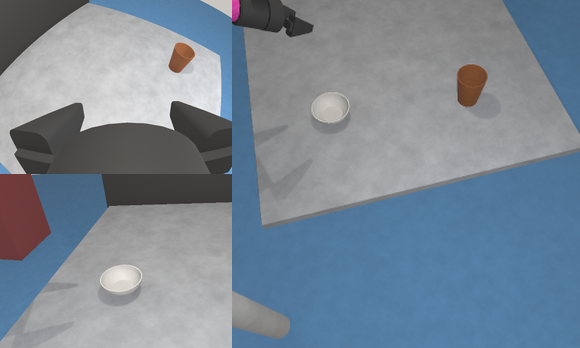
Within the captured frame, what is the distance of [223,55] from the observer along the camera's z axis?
6.078 feet

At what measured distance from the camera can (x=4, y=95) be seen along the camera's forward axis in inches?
16.89

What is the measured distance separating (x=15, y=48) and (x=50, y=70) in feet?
0.665

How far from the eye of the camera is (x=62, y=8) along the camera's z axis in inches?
25.26

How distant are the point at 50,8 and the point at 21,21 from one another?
0.171 metres

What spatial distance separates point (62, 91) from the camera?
461mm

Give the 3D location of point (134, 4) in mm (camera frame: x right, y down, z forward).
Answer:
(330, -1503, 2349)

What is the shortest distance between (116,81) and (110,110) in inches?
4.34

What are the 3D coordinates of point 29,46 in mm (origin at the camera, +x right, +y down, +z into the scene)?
(-395, -183, 564)

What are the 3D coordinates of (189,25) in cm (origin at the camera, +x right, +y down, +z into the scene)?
(126.6, -108.2, 217.1)

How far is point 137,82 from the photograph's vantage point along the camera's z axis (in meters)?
0.505

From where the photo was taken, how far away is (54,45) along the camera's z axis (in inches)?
22.60

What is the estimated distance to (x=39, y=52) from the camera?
0.547 m

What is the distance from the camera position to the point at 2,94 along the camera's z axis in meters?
0.430

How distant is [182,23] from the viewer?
216.6cm
